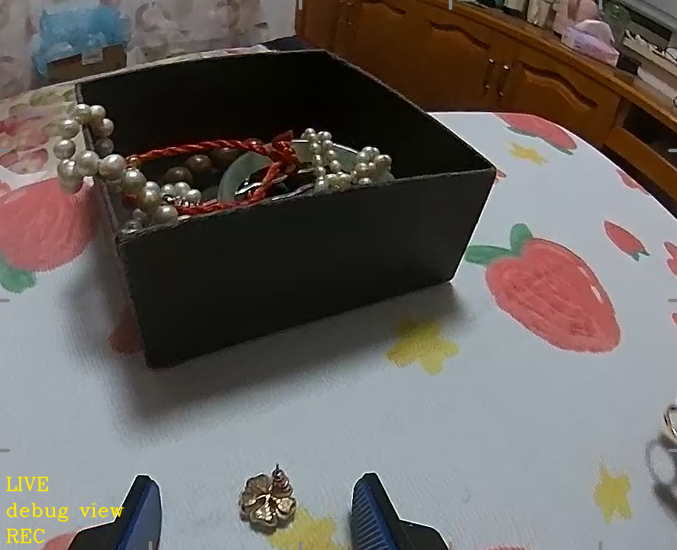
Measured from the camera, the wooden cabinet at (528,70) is 48.5 inches away.
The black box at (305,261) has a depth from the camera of 5.6 inches.
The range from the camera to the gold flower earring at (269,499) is 4.6 inches.
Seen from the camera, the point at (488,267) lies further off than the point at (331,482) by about 3.4 inches.
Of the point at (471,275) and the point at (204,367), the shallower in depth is the point at (204,367).
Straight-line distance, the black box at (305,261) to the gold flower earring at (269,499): 2.8 inches.
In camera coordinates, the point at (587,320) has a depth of 7.9 inches.
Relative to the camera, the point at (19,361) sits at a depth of 5.3 inches.
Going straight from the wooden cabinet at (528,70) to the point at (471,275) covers 51.4 inches.
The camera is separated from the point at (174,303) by 5.0 inches.
